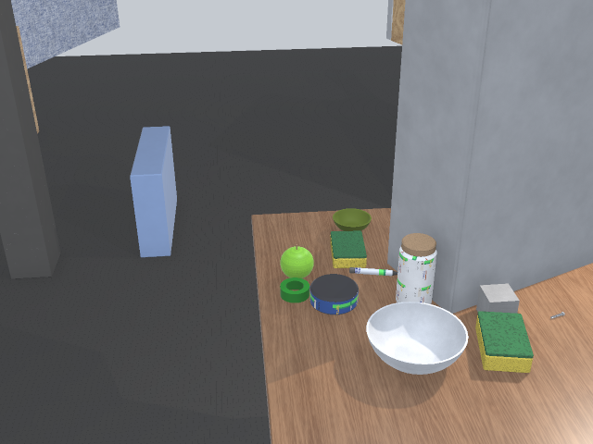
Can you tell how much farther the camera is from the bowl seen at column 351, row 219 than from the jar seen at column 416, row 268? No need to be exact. 32 centimetres
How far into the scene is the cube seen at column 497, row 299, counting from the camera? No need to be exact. 116 centimetres
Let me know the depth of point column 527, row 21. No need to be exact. 100 centimetres
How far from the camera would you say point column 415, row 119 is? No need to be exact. 116 centimetres
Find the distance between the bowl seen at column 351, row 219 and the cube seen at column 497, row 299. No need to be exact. 42 centimetres
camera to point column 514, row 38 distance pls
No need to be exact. 100 centimetres
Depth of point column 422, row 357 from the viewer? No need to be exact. 110 centimetres
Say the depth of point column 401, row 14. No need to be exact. 116 centimetres
